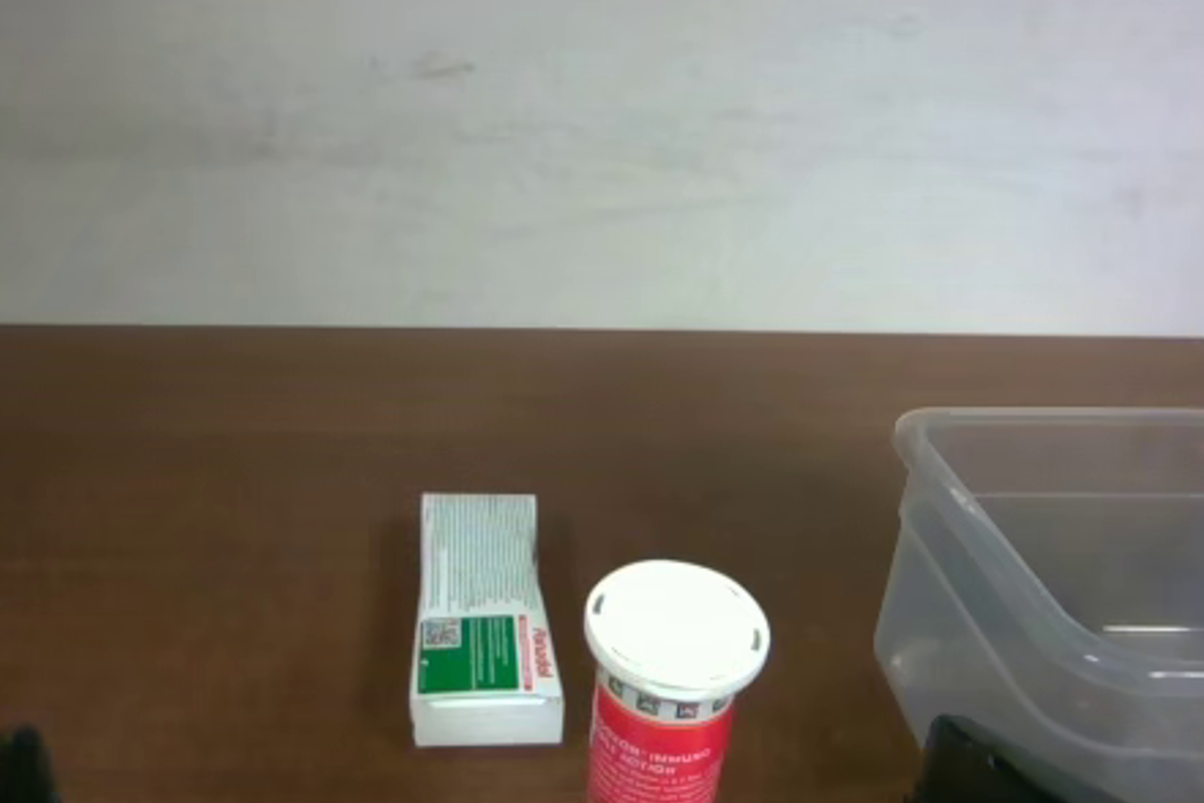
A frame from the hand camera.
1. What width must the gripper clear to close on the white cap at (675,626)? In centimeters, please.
About 3.4 cm.
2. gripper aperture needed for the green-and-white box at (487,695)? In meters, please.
0.045 m or so.
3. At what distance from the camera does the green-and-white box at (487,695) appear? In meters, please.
0.294 m.
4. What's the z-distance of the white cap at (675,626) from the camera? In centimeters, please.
The camera is 16.2 cm from the white cap at (675,626).
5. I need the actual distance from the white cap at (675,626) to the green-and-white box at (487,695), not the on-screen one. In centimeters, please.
I'd say 14.5 cm.
